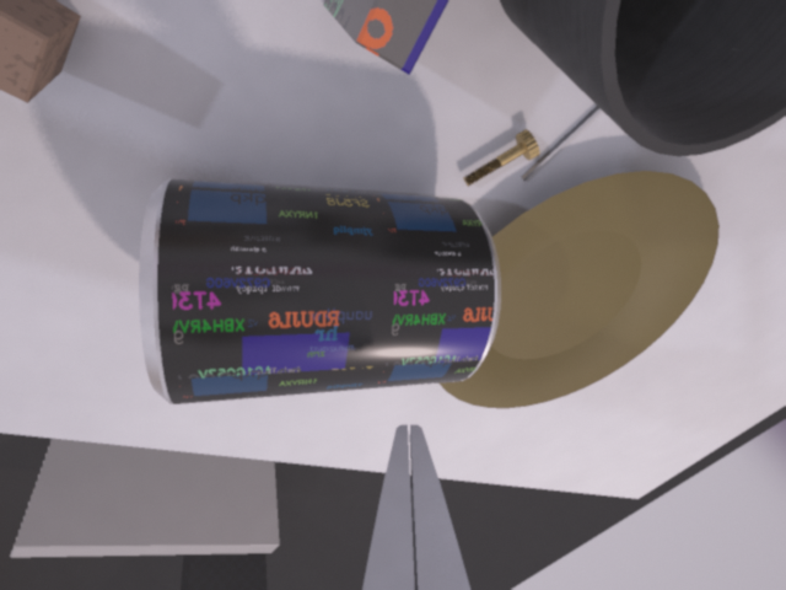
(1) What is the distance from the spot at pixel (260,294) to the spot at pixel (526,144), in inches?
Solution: 4.8
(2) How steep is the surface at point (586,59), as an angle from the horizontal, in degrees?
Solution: 81
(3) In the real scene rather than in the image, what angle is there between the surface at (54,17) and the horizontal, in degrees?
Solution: 90
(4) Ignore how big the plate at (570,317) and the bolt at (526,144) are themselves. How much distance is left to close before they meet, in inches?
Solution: 0.8
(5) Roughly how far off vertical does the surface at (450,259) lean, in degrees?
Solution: 37
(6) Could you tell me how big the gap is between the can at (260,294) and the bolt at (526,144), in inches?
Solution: 0.5
